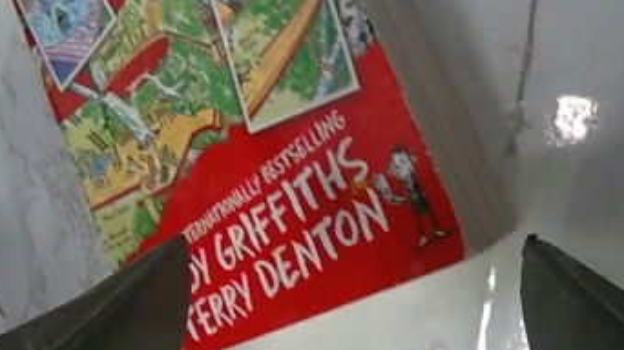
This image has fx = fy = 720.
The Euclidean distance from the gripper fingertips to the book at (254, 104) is 5.2 centimeters.
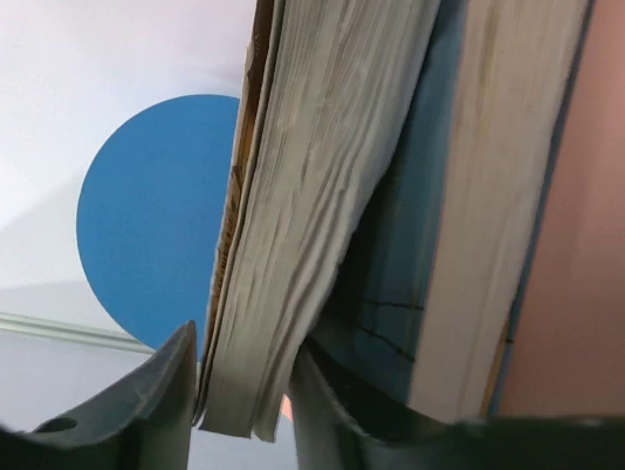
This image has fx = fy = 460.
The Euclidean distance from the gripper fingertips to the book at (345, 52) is 8.7 centimeters.
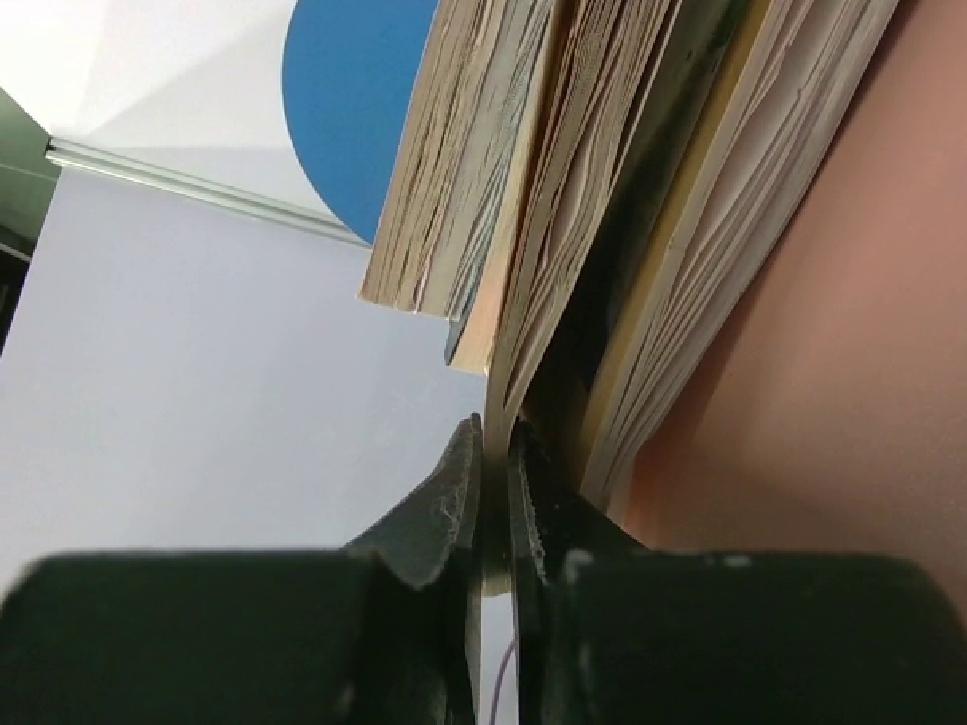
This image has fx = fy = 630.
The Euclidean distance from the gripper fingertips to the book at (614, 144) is 7.1 centimeters.
